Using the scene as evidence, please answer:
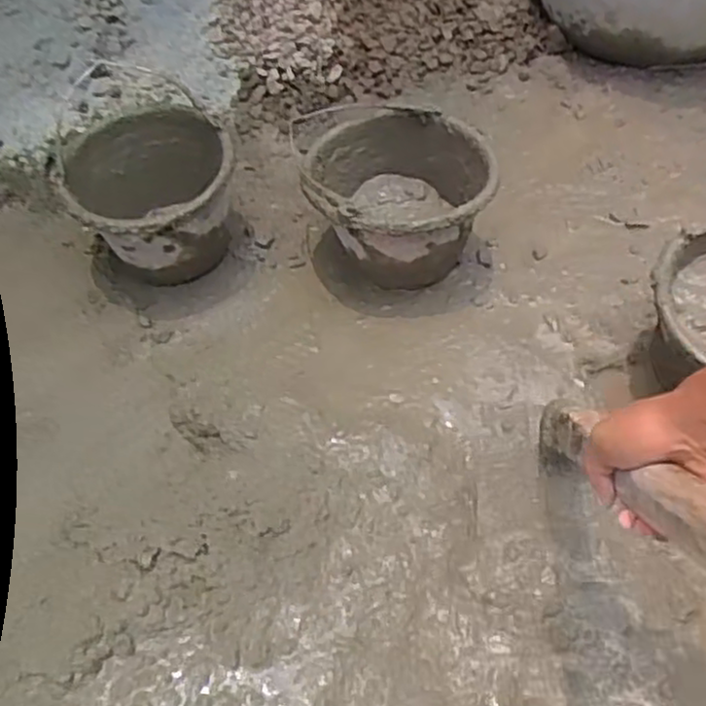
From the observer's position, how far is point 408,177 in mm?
1097

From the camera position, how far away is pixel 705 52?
1393mm

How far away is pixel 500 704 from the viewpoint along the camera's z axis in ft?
2.31

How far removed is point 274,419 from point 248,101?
67.5 cm

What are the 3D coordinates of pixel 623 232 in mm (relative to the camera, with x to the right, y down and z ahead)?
(412, -182, 1149)

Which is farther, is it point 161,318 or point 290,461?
point 161,318

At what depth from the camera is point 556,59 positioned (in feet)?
4.53

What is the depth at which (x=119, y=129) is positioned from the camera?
3.423ft

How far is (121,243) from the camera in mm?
1030

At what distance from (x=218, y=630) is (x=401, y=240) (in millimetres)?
511

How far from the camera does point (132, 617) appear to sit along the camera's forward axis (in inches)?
28.99

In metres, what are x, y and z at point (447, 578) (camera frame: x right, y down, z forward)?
(0.100, 0.236, 0.794)

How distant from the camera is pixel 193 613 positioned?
74.7 centimetres

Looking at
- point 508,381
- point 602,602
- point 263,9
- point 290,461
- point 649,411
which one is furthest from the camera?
point 263,9

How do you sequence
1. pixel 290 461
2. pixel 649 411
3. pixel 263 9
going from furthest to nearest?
pixel 263 9 → pixel 290 461 → pixel 649 411

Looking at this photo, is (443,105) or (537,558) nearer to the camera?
(537,558)

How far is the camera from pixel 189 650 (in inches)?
28.64

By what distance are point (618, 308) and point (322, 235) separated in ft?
1.45

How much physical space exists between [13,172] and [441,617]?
953 mm

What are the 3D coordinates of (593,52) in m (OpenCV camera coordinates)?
(0.440, -0.550, 1.383)

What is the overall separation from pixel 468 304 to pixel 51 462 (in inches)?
23.02

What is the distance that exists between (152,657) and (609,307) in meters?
0.73

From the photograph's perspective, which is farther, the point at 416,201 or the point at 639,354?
the point at 416,201
